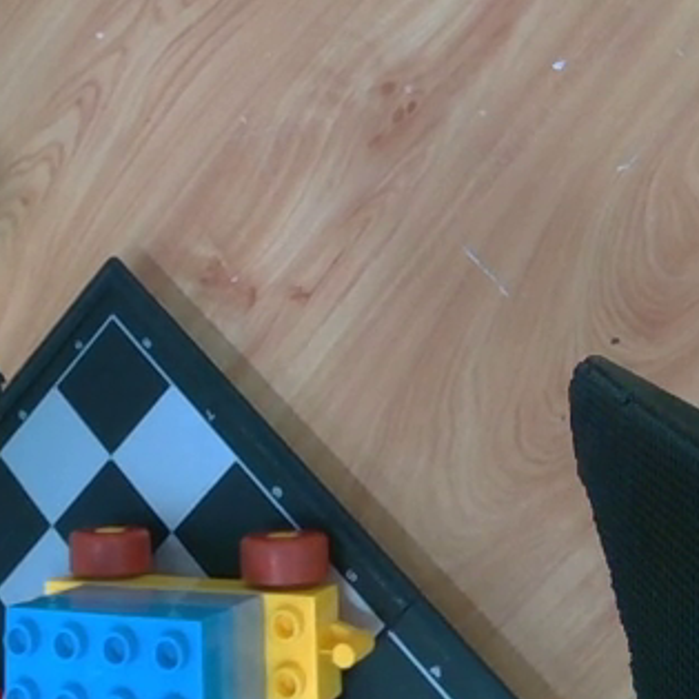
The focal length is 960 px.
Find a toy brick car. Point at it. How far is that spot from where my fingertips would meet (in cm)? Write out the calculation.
Where the fingertips would meet: pixel (281, 369), depth ≈ 14.9 cm
Toy brick car: pixel (154, 660), depth ≈ 24.5 cm
Forward = object depth - fingertip depth = 24.5 - 14.9 = 9.6 cm
Right of the fingertips ≈ -3.3 cm
Down from the fingertips ≈ 8.7 cm
Straight-line distance = √(forward² + right² + down²) = √(9.6² + (-3.3)² + 8.7²) = 13.4 cm
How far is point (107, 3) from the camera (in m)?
0.390
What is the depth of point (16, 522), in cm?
35.4
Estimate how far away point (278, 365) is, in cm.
34.0
